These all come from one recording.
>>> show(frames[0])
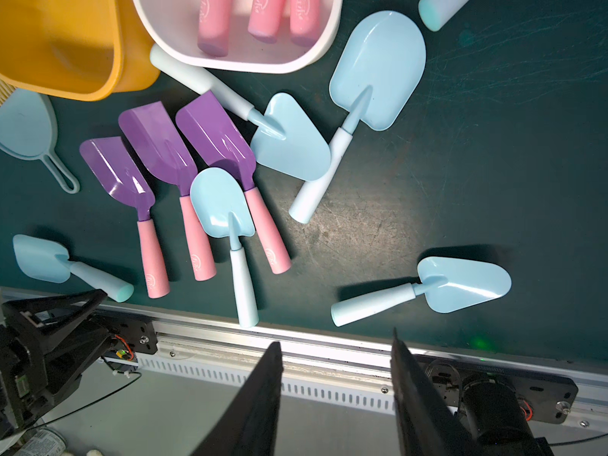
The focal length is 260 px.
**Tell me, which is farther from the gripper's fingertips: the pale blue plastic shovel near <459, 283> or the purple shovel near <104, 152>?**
The purple shovel.

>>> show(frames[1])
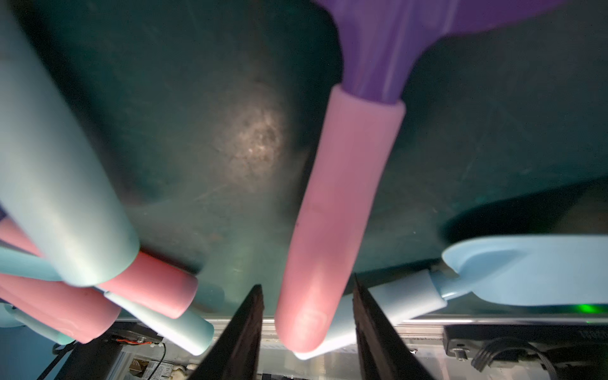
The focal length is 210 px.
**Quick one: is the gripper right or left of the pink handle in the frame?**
Left.

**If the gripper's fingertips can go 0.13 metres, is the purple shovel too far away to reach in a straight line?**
No.

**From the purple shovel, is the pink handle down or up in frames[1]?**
Down.

